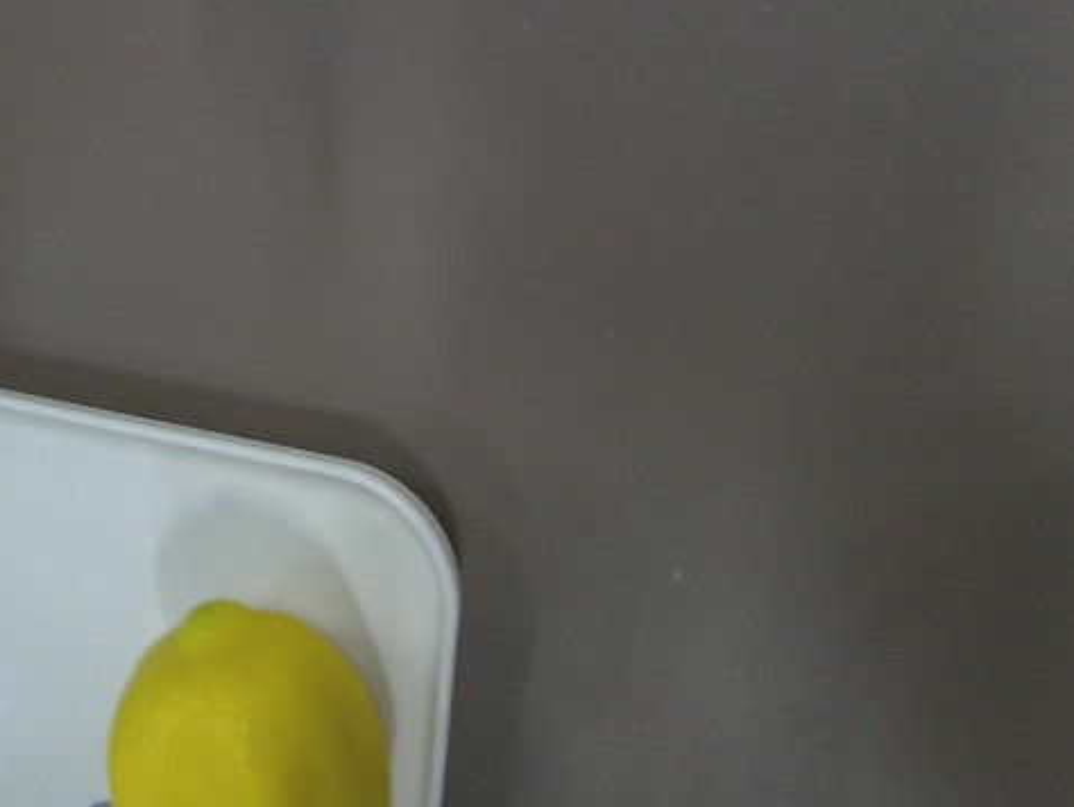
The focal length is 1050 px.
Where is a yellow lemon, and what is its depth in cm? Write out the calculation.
Pixel: (248, 724)
Edges: (116, 714), (377, 714)
Span in pixels = 377 − 116 = 261 px
True span ≈ 6.5 cm
Distance from the camera = focal length × true span ÷ span in pixels = 1050 × 6.5 ÷ 261 = 26.1 cm
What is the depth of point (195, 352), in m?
0.289
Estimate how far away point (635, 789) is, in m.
0.271
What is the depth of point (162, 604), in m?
0.307
